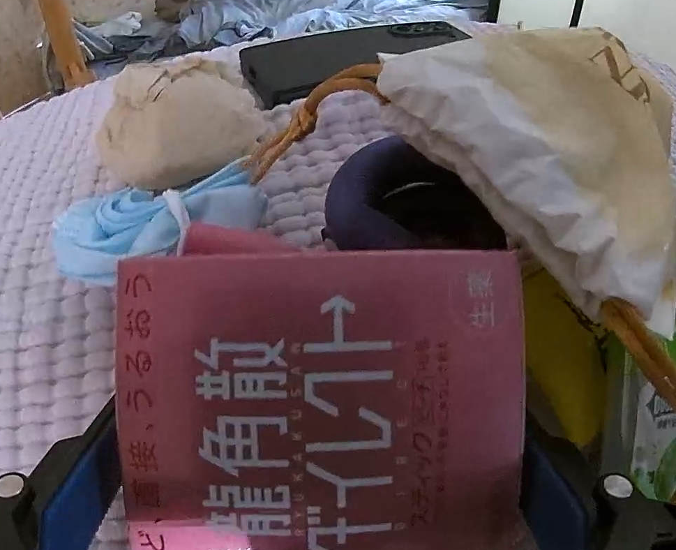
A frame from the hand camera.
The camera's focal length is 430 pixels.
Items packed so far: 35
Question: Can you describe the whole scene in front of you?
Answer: A pink box with Japanese writing is up close between my gripper's fingers. Behind it, on a pale quilted surface, are a light blue face mask, a crumpled beige item, a black phone, a dark rounded object and a white and tan bag with a brown cord. Some yellow and green packaging shows at the right, and blue fabric lies in the background.

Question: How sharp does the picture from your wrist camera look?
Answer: Somewhat soft and grainy

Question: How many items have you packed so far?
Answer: 35 items

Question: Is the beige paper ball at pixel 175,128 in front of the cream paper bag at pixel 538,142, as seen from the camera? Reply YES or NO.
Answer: NO

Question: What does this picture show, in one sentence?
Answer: It shows a pink box with Japanese text held up close at the gripper, with assorted personal items on a pale quilted surface behind it.

